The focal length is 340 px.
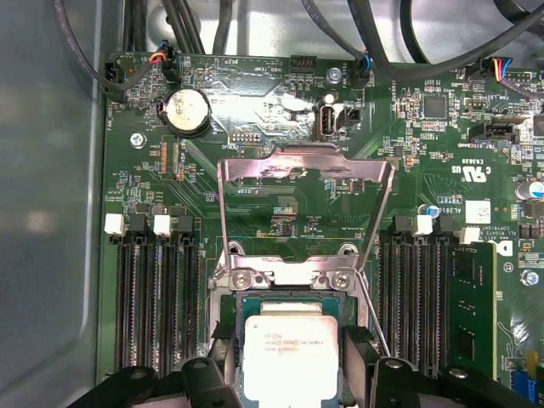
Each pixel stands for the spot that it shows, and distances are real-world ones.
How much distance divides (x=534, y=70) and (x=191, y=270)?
0.662 feet

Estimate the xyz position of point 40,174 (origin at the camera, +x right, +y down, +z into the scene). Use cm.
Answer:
(-8.1, -1.2, 11.7)

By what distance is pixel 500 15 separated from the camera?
187mm

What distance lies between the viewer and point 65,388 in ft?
0.445

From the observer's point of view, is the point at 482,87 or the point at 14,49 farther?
the point at 482,87

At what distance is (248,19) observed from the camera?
18.2 centimetres

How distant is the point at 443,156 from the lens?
16.9cm

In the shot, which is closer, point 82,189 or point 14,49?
point 14,49

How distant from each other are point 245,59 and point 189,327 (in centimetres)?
13.3

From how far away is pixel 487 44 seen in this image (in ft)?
0.527

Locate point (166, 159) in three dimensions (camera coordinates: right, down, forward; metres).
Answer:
(-0.050, -0.024, 0.162)

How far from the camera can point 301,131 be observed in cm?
16.6

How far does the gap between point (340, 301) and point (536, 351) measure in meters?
0.096

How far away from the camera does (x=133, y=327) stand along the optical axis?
15.7cm

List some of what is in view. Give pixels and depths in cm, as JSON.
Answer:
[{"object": "green motherboard", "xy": [256, 221], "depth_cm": 16.3}]

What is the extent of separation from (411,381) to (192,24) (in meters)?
0.186

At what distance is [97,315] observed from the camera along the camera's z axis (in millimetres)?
157

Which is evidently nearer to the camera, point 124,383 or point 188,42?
point 124,383
